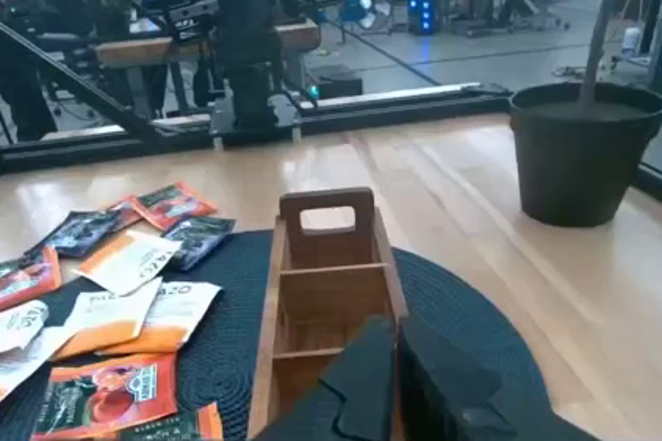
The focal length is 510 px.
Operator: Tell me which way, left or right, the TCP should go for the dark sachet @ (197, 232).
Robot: left
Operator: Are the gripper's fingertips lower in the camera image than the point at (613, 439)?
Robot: no
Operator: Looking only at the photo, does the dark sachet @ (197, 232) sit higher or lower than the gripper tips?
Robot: higher
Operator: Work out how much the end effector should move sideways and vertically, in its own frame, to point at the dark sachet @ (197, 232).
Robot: left by 14.7 cm, then down by 7.9 cm
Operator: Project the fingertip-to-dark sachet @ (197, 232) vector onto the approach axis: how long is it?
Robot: 35.8 cm
